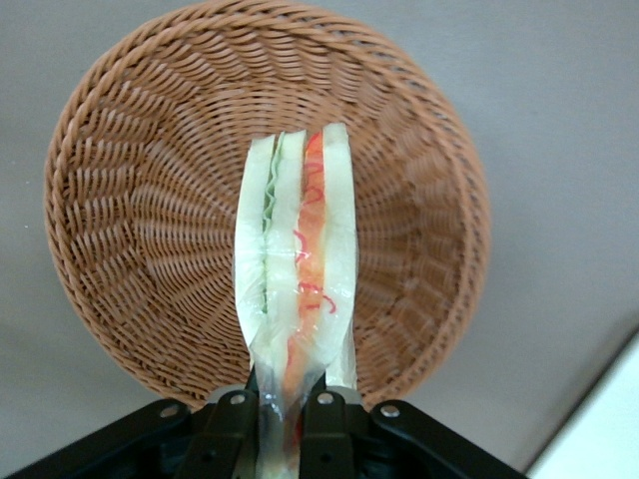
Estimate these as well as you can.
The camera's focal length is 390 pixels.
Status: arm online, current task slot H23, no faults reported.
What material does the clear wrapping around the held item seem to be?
Clear plastic
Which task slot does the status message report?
Slot H23
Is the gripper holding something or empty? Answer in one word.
Holding
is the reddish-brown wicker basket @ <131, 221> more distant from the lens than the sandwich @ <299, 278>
Yes
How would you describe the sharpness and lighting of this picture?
It is slightly soft, with fairly even, muted lighting.
